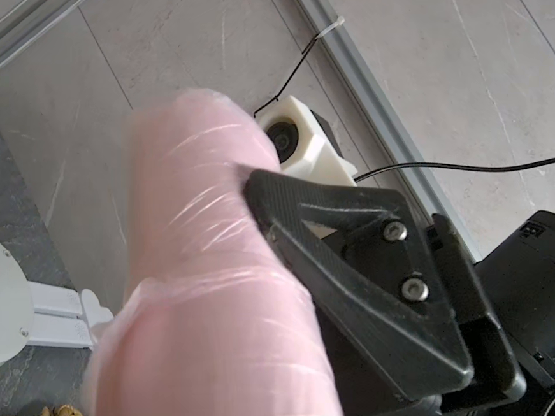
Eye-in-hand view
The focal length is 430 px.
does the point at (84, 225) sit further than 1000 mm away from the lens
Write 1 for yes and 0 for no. 0
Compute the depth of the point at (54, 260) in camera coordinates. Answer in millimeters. Maybe 550 mm.
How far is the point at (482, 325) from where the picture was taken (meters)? Looks like 0.145 m.
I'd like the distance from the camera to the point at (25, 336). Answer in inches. Roughly 14.2 in.
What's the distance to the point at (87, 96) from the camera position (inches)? Looks like 25.3 in.
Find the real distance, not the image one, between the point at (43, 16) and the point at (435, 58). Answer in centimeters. Roughly 57.1 cm.
